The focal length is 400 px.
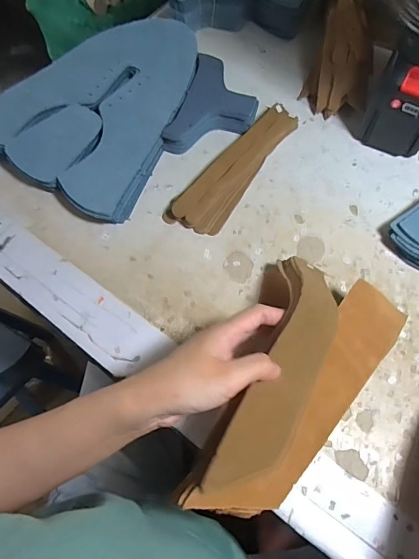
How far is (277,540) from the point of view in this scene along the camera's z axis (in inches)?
21.20

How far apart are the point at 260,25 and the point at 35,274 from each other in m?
0.468

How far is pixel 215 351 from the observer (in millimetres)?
282

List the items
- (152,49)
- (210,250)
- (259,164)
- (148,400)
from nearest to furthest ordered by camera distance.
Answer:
(148,400) → (210,250) → (259,164) → (152,49)

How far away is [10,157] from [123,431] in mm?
329

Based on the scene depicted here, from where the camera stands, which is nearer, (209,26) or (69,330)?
(69,330)

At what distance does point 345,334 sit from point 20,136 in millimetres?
408

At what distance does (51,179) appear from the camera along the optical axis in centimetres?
43.1

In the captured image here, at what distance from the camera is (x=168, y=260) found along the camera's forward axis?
0.417 meters

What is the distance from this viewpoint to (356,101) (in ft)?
1.590

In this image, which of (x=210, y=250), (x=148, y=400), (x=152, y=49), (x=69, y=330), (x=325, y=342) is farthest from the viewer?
(x=152, y=49)

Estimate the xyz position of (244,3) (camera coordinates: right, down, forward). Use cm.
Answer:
(4.8, -37.6, 54.4)

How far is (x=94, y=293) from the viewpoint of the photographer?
0.403 m

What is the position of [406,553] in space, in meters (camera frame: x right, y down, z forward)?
(0.154, 0.215, 0.313)

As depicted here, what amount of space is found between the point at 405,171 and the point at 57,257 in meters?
0.408

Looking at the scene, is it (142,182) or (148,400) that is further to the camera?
(142,182)

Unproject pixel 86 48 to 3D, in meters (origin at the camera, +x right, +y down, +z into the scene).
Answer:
(-0.160, -0.299, 0.516)

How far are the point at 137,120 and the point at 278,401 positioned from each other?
352 mm

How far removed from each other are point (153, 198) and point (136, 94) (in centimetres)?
13.7

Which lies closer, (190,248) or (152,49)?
(190,248)

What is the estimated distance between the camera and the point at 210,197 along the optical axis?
435 mm

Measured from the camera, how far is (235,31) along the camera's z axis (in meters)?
0.564

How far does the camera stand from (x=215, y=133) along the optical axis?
1.634 ft
